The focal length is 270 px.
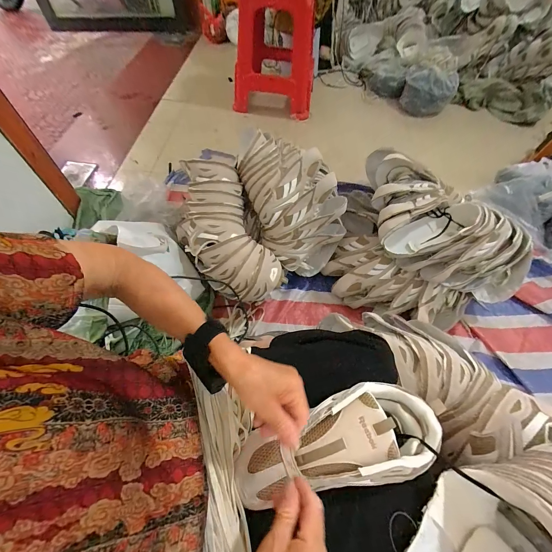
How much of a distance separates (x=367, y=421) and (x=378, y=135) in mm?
1631

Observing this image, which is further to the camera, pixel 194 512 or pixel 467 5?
pixel 467 5

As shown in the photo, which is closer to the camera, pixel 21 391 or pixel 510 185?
pixel 21 391

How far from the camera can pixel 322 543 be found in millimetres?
228

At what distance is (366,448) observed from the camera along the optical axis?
30.1 centimetres

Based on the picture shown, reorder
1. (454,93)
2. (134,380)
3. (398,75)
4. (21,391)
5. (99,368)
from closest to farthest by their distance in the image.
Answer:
(21,391) < (99,368) < (134,380) < (454,93) < (398,75)

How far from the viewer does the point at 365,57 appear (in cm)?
161.9

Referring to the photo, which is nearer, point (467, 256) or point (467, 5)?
point (467, 256)

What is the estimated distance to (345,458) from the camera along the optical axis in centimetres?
30.1

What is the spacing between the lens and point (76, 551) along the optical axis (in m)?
0.172

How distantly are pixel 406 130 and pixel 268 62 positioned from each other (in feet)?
2.767

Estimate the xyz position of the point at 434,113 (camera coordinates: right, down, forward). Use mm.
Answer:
(852, -874, 1428)

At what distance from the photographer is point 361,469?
29.2cm

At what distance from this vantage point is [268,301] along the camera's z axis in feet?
2.654

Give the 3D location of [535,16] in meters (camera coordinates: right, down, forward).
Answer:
(1.340, -1.342, 1.373)

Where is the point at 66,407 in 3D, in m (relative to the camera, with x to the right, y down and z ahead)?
(-0.148, 0.093, 0.188)

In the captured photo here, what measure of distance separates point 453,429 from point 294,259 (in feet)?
1.624

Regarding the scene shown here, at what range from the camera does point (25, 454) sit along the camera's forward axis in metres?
0.166

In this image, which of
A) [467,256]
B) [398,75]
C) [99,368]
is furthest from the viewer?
[398,75]

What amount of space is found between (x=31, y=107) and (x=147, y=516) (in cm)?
188.5

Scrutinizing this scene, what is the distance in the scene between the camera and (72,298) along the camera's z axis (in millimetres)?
251

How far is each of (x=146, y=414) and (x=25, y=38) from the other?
2422 millimetres

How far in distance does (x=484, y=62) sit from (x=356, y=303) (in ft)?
5.670
